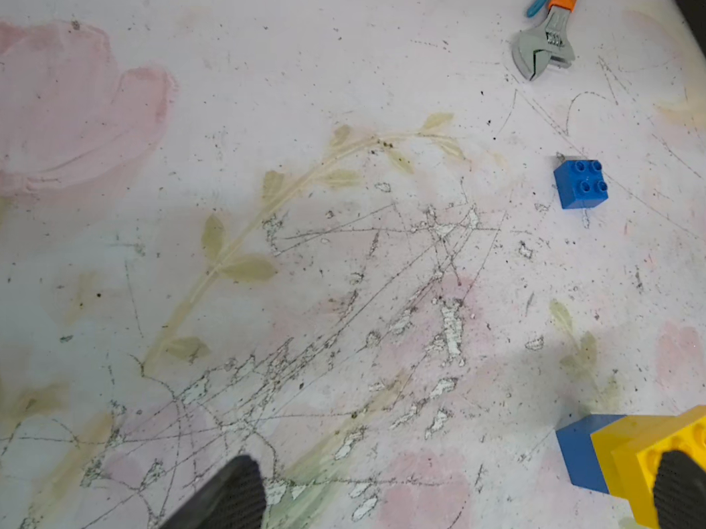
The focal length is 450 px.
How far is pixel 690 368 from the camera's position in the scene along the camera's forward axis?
12.00 inches

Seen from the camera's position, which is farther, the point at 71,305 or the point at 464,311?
the point at 464,311

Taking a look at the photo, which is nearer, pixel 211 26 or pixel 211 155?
pixel 211 155

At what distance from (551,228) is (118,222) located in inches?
10.94

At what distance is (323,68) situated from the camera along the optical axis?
0.328 metres

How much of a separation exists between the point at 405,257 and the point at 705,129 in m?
0.338

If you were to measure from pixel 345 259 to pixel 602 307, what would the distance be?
192 mm

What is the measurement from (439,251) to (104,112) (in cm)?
21.5

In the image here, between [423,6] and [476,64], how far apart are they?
6.3cm

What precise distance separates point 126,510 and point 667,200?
0.417 metres

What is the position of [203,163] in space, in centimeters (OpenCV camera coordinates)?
(-8.6, -5.9, 29.9)

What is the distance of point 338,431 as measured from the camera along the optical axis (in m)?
0.270

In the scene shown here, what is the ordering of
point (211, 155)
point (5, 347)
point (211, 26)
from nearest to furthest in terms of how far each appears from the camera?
point (5, 347), point (211, 155), point (211, 26)

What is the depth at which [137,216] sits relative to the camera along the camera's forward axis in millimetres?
288

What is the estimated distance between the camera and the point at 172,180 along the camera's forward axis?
0.967ft

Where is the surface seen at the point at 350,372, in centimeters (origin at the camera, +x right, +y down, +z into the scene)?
(0.2, 5.9, 27.8)

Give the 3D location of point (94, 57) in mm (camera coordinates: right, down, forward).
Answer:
(-150, -119, 308)

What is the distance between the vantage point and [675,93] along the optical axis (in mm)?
376

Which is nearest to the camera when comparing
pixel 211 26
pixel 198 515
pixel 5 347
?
pixel 198 515

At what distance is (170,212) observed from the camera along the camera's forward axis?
0.952 feet

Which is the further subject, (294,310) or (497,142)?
(497,142)

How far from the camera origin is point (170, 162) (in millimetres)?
297

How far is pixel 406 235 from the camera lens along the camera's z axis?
0.304 m
